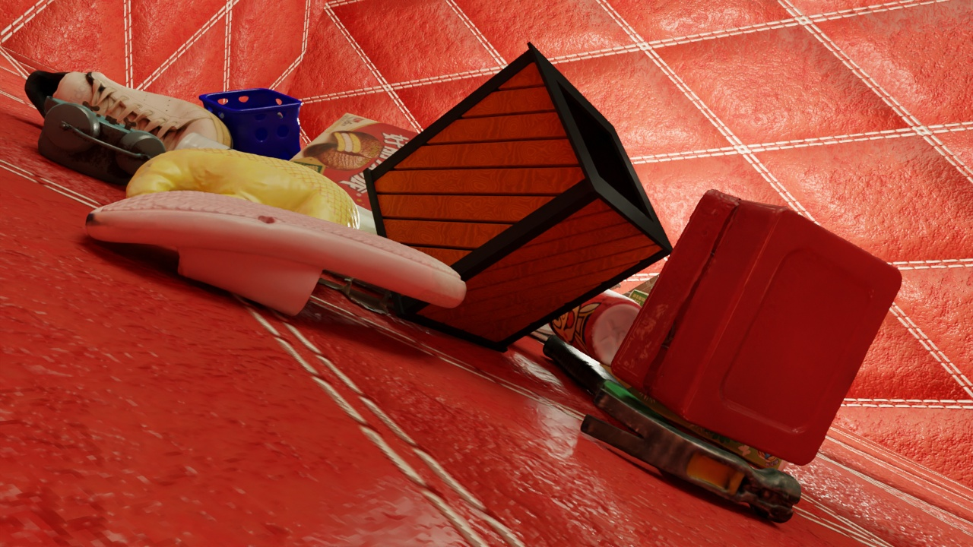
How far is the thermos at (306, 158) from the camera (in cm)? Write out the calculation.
Edges: (179, 147), (381, 147)
Physical size across the view ~ 18.2 cm
Size in the image = 381 - 179 = 202 px
Focal length ~ 700 px
Distance from the camera = focal length * physical size / size in the image = 700 * 18.2 / 202 = 63.1 cm
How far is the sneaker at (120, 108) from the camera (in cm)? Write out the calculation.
Edges: (26, 81), (231, 138)
Physical size across the view ~ 21.0 cm
Size in the image = sqrt((231 - 26)**2 + (138 - 81)**2) = 213 px
Distance from the camera = focal length * physical size / size in the image = 700 * 21.0 / 213 = 69.0 cm
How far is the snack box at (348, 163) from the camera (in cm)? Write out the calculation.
Edges: (407, 130), (359, 205)
Physical size across the view ~ 9.9 cm
Size in the image = sqrt((407 - 359)**2 + (205 - 130)**2) = 89 px
Distance from the camera = focal length * physical size / size in the image = 700 * 9.9 / 89 = 77.9 cm
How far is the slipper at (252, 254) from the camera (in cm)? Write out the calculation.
Edges: (94, 209), (458, 305)
Physical size across the view ~ 22.7 cm
Size in the image = sqrt((458 - 94)**2 + (305 - 209)**2) = 376 px
Distance from the camera = focal length * physical size / size in the image = 700 * 22.7 / 376 = 42.3 cm
